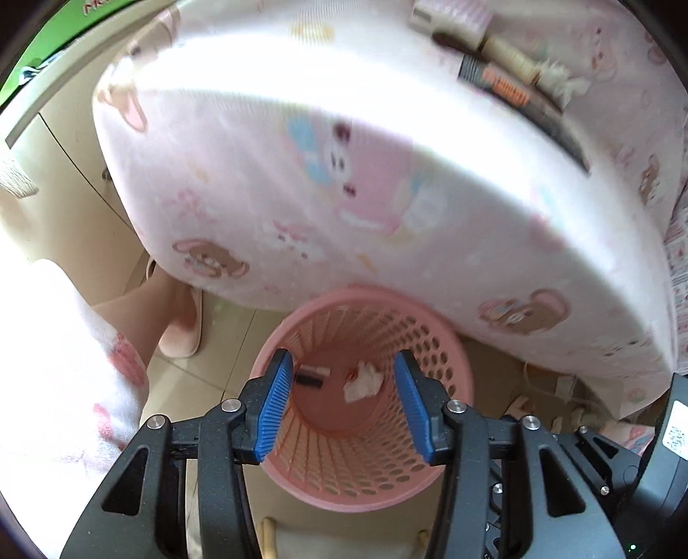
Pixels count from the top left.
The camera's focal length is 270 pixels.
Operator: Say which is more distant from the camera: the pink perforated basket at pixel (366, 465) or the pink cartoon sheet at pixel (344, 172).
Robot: pink perforated basket
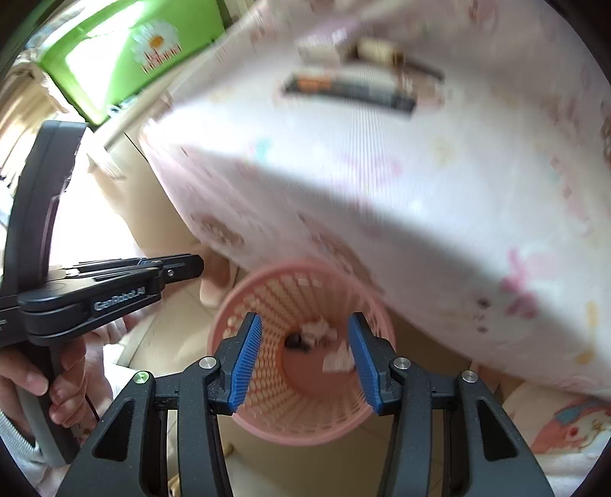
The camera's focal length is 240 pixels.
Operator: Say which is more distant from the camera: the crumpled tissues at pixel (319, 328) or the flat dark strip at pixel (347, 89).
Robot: crumpled tissues
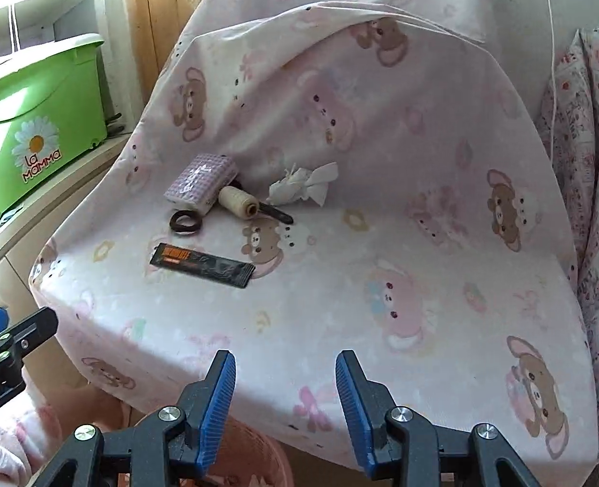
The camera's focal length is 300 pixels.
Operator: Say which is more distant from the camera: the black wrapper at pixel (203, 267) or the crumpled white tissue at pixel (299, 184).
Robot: crumpled white tissue
